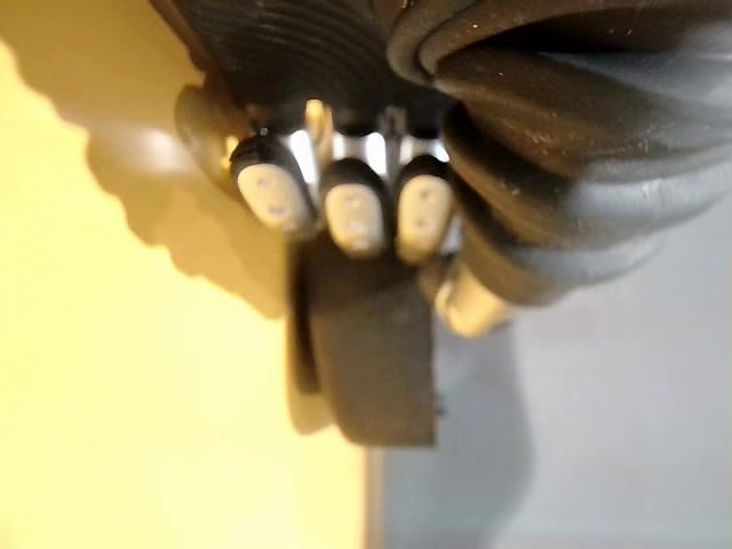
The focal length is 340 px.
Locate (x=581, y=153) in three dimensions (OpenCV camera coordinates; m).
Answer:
(0.025, -0.016, 0.043)

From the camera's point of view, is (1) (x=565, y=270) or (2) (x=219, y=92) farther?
(2) (x=219, y=92)

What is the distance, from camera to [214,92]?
0.372 ft

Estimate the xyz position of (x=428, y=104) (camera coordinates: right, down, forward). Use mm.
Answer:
(11, -40, 77)

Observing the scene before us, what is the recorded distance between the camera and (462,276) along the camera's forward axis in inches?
3.02

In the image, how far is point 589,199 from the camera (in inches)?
1.91

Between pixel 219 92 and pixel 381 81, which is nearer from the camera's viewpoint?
pixel 381 81

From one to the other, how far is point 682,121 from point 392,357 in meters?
0.121

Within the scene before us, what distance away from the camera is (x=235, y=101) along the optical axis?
4.58 inches

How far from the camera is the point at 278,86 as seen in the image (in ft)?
0.253

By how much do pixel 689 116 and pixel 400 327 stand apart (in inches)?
4.33

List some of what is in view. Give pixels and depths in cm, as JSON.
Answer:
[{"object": "housing", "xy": [373, 356], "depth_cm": 14.7}]

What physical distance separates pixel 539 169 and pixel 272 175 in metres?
0.063

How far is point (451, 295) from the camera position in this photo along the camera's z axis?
8.6cm

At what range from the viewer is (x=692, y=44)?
35 millimetres

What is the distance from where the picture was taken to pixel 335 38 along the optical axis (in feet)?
0.209

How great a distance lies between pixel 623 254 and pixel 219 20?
0.081 m

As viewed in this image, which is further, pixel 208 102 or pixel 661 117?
pixel 208 102
